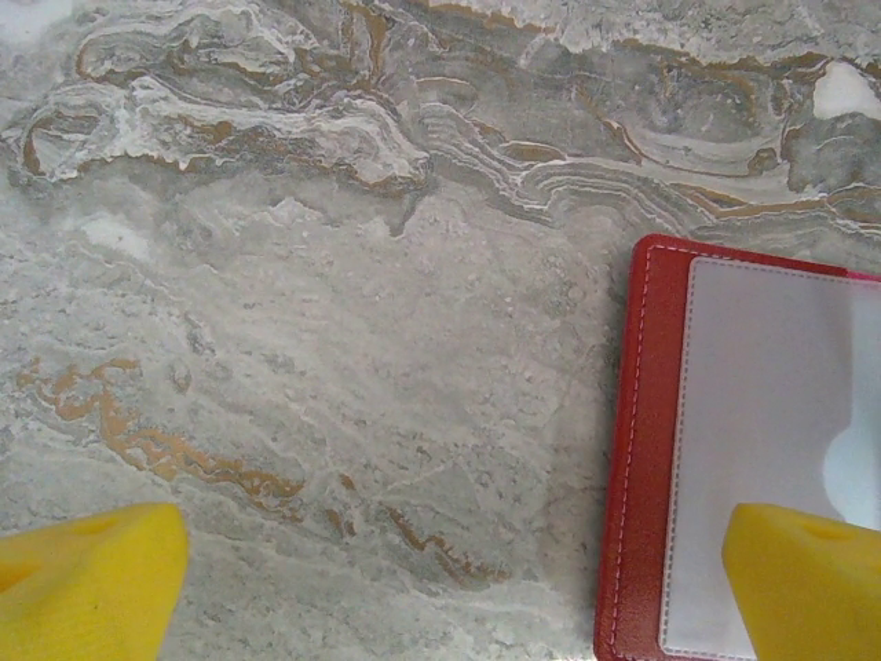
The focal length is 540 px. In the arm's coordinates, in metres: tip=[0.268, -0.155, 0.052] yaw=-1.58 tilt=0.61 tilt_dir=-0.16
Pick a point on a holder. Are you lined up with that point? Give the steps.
Holder: at (730, 455)
Where the gripper would land if lowered vertically: (438, 499)
Error right in the picture: about 0.072 m
Error up in the picture: about 0.011 m
Picture right, in the arm's axes = (cos(yaw), sin(yaw)) = (cos(-1.58), sin(-1.58)) = (-0.009, -1.000)
Picture up, in the arm's axes = (-sin(yaw), cos(yaw)) = (1.000, -0.009)
Move = error right * picture right + error up * picture up = 0.072 * (-0.009, -1.000) + 0.011 * (1.000, -0.009) = (0.010, -0.072) m
New position = tip + move = (0.268, -0.155) + (0.010, -0.072) = (0.278, -0.227) m
Distance to move = sqrt(0.010^2 + (-0.072)^2) = 0.073 m
Lined up (within 0.02 m)? 0.073 >= 0.02, so no
